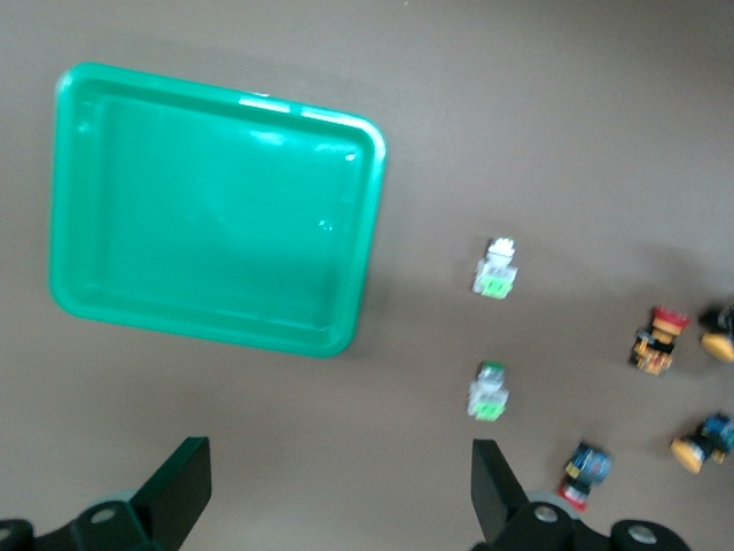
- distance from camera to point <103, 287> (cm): 50.7
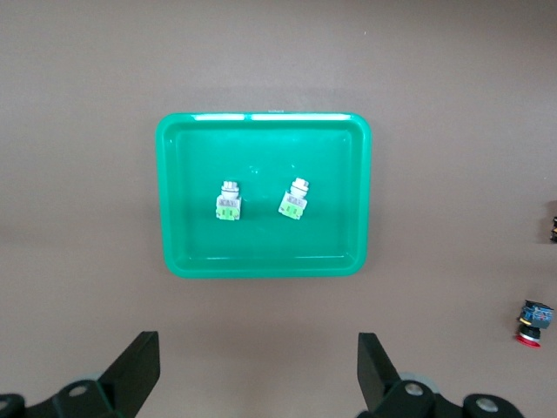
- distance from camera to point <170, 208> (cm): 53.8
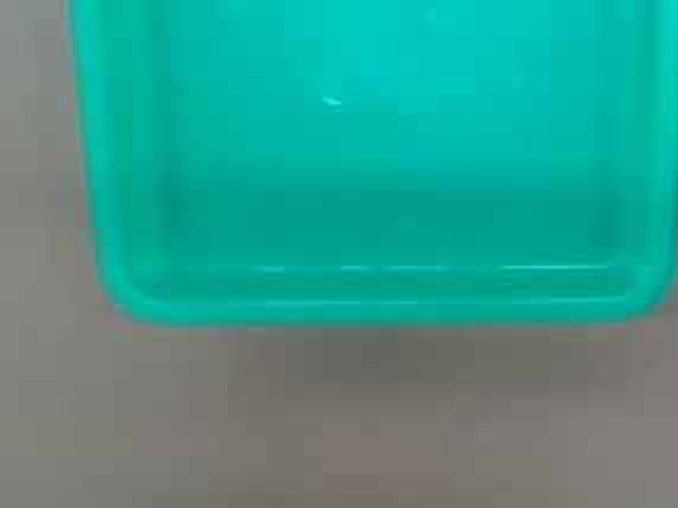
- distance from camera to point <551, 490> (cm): 59.0
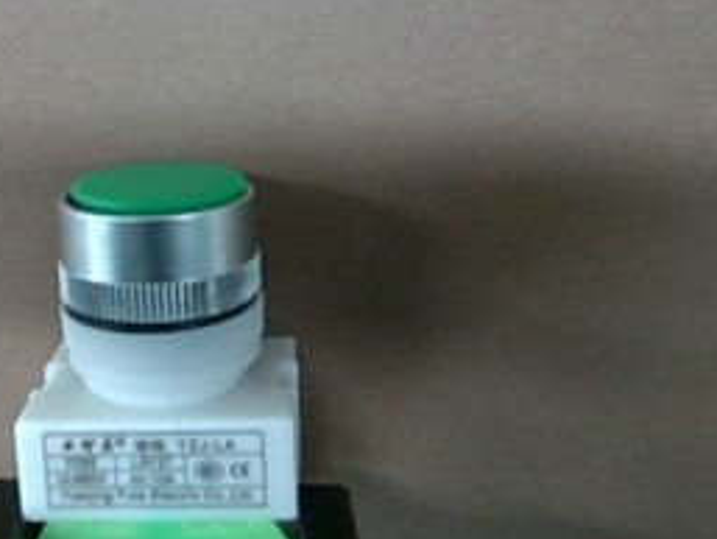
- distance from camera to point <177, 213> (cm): 13.2
